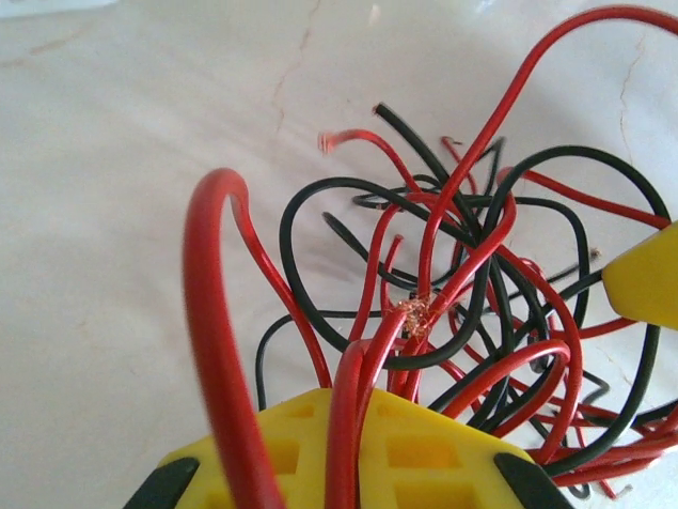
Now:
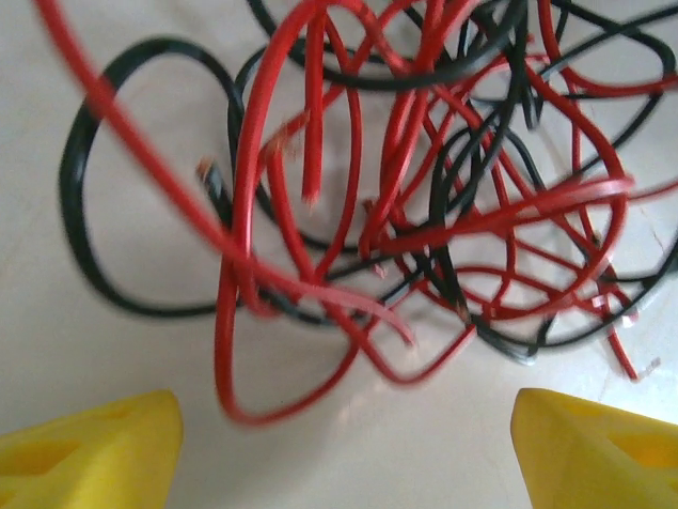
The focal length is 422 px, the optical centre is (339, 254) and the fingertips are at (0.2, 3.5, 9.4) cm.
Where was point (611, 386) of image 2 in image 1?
[604, 507]
